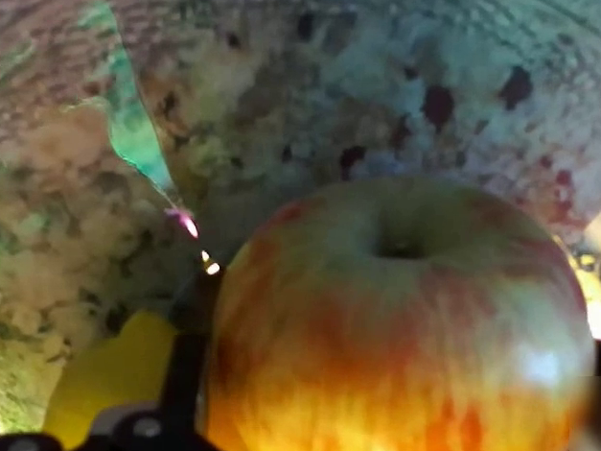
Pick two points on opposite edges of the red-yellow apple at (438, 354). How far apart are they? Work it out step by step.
Real size: about 7.7 cm
Endpoints: (212, 322), (592, 376)
Size in pixels = sqrt((592 - 212)^2 + (376 - 322)^2) = 384 px
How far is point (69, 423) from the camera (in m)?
0.17
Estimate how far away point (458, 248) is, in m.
0.14
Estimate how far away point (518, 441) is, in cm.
13.0
